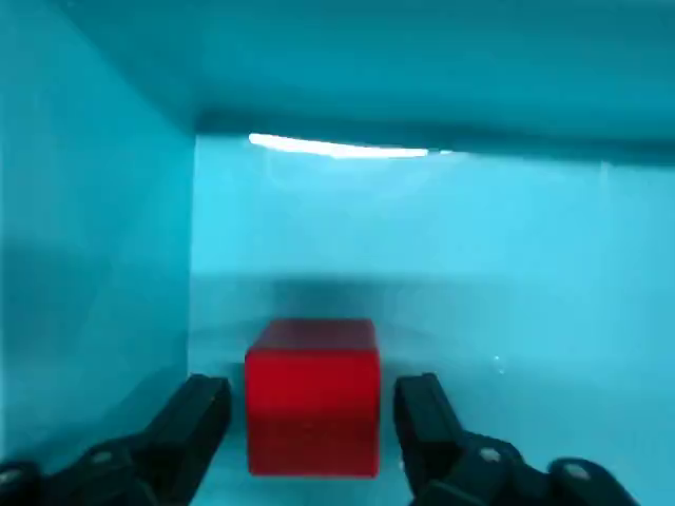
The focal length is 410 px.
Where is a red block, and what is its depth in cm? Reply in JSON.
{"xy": [313, 432], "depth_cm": 14.8}
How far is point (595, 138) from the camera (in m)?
0.184
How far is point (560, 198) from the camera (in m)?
0.188
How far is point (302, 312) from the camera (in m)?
0.196
